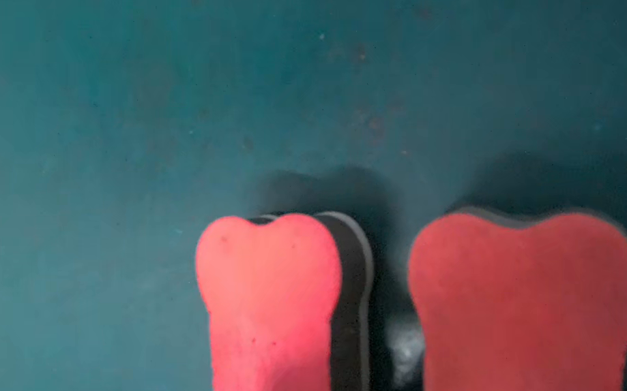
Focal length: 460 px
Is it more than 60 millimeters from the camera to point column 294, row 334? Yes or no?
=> yes
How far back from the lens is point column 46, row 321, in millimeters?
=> 168 millimeters
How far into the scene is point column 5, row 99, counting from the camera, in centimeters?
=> 17.8 centimeters
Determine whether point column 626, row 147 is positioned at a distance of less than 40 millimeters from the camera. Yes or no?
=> no
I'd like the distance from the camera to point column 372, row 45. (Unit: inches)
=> 4.4 inches
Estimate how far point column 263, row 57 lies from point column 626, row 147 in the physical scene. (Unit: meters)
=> 0.084 meters
